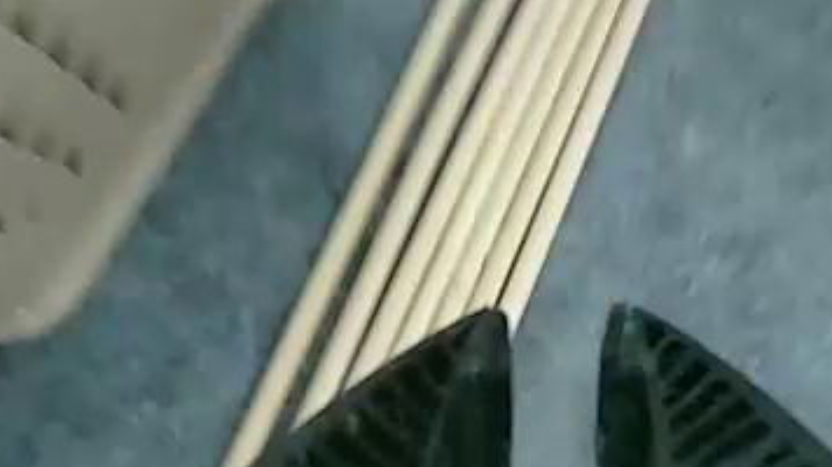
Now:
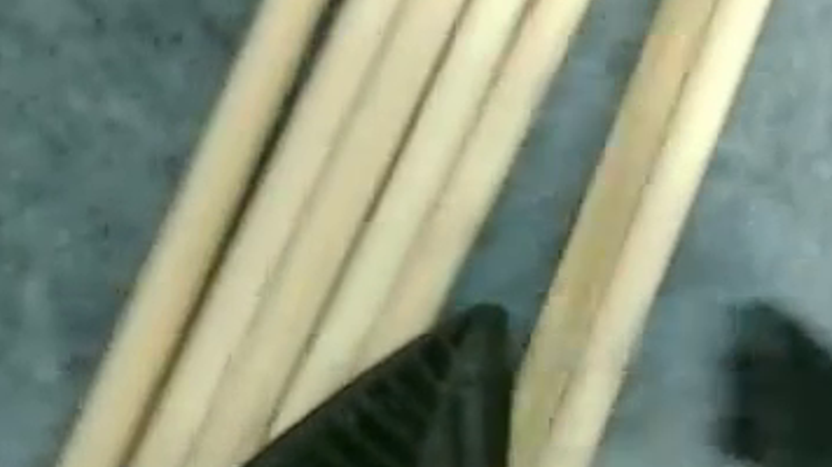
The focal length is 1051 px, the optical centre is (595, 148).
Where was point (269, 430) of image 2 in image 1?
[354, 383]
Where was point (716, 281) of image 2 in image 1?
[577, 307]
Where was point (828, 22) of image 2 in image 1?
[628, 181]
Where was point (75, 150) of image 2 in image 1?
[266, 247]
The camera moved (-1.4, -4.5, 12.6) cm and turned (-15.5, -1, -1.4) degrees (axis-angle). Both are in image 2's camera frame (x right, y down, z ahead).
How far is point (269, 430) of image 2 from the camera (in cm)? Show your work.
Match in image 1: (354, 383)
Lens distortion: small
With the camera's turn undone = (354, 383) rotated by (15.5, 1, 1.4) degrees = (376, 89)
Parallax in y = 89 - 430 = -341 px
Pixels from centre = 89 - 148 = -59 px
Depth = (focal length * move down - pixels from centre * move ahead) / parallax = (1051 * (-4.5) - (-59) * 12.6) / (-341) = (-4729.5 - (-743.4)) / (-341) = -3986.1 / (-341) = 11.7 cm
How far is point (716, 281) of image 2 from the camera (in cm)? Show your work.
Match in image 1: (577, 307)
Lens distortion: small
With the camera's turn undone = (577, 307) rotated by (15.5, 1, 1.4) degrees = (595, 21)
Parallax in y = 21 - 281 = -260 px
Pixels from centre = 21 - 148 = -127 px
Depth = (focal length * move down - pixels from centre * move ahead) / parallax = (1051 * (-4.5) - (-127) * 12.6) / (-260) = (-4729.5 - (-1600.2)) / (-260) = -3129.3 / (-260) = 12.0 cm
